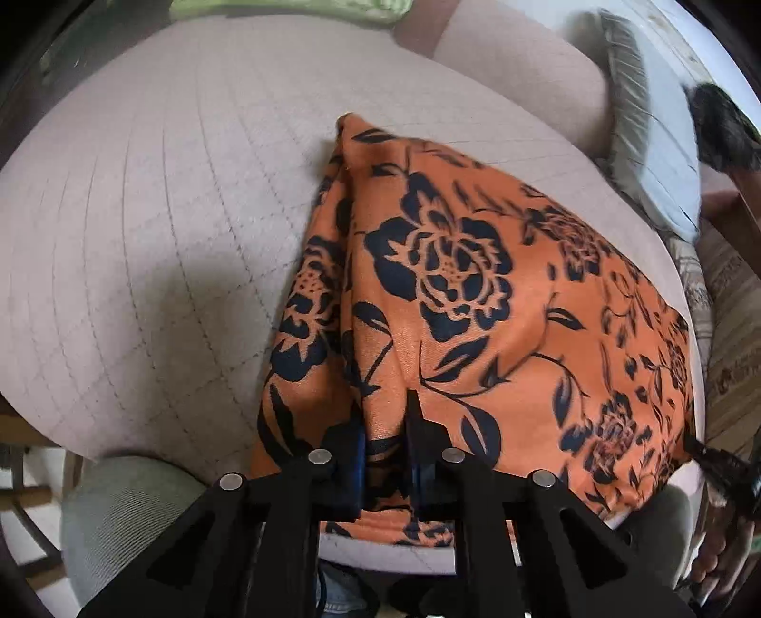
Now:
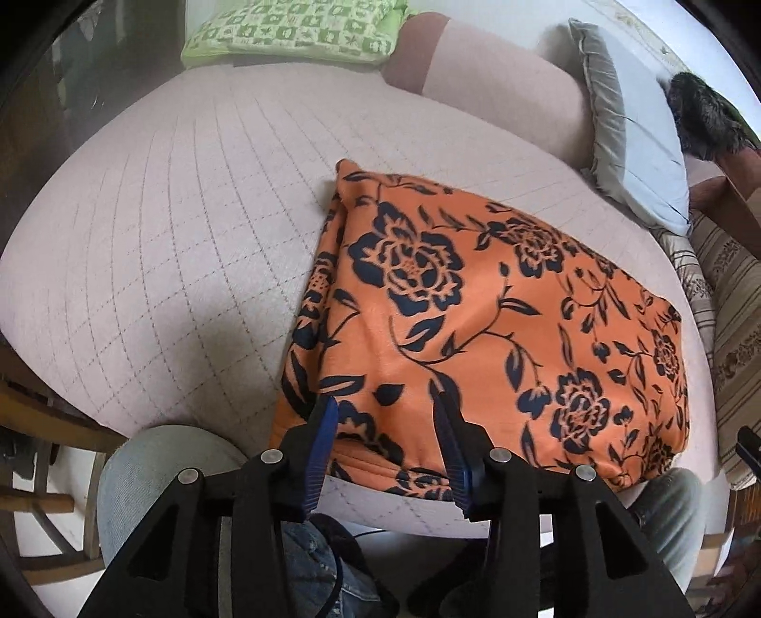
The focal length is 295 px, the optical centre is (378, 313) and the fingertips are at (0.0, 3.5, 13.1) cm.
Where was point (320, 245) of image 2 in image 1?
[311, 225]
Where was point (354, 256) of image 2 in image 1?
[375, 252]
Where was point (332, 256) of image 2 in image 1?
[329, 244]
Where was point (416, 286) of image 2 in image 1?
[457, 300]
